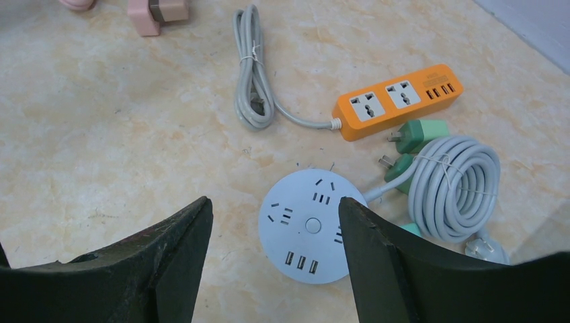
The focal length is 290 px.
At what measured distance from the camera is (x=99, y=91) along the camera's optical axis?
0.370m

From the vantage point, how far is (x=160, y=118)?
1.177 ft

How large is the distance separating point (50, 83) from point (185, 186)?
23.5 centimetres

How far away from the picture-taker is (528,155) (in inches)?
14.21

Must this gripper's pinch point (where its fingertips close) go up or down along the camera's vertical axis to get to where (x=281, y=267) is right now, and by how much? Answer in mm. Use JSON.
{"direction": "down", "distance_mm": 78}

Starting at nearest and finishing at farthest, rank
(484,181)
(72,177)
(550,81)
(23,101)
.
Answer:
(484,181) < (72,177) < (23,101) < (550,81)

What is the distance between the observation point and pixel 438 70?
0.363 m

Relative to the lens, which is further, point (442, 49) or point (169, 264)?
point (442, 49)

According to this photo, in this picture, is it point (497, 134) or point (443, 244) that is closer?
point (443, 244)

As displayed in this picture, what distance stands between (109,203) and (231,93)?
0.193m

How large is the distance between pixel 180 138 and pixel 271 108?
11.5 cm

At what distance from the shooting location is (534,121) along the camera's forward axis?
38.0 centimetres

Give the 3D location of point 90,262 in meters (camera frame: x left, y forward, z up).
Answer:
(0.048, 0.070, -0.024)

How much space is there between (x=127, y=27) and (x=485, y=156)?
47.7 centimetres

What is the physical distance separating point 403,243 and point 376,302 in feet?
0.079

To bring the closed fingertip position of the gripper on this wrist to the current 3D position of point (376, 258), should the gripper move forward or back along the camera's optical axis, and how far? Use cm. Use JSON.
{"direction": "back", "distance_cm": 5.5}

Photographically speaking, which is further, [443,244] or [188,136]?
[188,136]

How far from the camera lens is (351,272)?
0.413 ft

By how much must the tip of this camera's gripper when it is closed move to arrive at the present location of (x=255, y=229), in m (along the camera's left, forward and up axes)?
(0.028, 0.166, -0.051)

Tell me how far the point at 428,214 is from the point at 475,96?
0.221 metres

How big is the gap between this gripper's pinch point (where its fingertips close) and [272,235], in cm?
14.1

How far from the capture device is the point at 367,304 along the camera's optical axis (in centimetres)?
10.4

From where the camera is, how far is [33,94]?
0.364 metres

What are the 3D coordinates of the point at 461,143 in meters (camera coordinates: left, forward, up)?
(-0.167, 0.274, 0.019)

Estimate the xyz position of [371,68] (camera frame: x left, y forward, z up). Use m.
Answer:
(-0.119, 0.399, 0.130)

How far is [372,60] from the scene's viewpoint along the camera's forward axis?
15.94 inches

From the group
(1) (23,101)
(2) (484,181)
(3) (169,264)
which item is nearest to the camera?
(3) (169,264)
